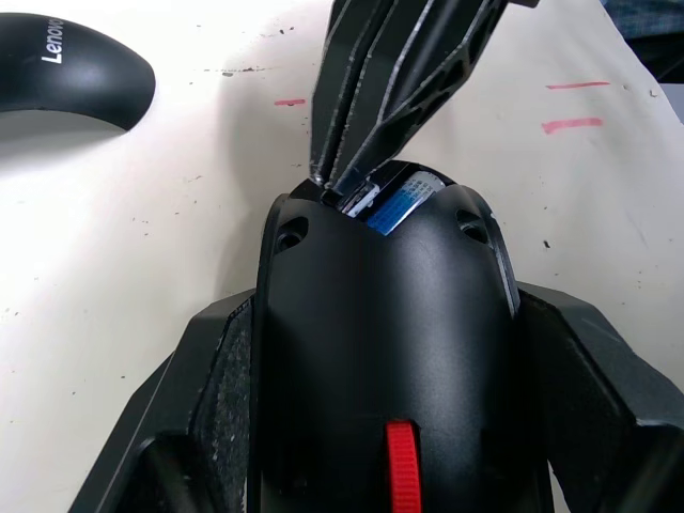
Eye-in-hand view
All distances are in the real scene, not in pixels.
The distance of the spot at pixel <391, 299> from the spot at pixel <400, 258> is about 1 centimetre.
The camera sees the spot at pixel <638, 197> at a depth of 13 centimetres.
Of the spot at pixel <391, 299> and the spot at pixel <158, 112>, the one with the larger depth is the spot at pixel <158, 112>.
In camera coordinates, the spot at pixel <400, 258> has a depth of 9 centimetres.
